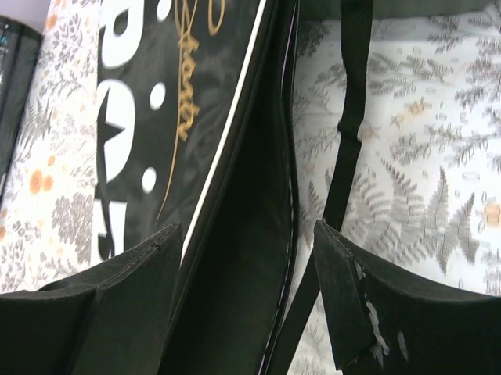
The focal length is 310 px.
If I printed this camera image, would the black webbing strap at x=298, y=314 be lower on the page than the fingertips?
Yes
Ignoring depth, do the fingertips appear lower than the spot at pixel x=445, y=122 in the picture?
Yes
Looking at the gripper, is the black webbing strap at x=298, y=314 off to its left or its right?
Right
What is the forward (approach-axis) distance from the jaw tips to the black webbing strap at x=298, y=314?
1.0 cm
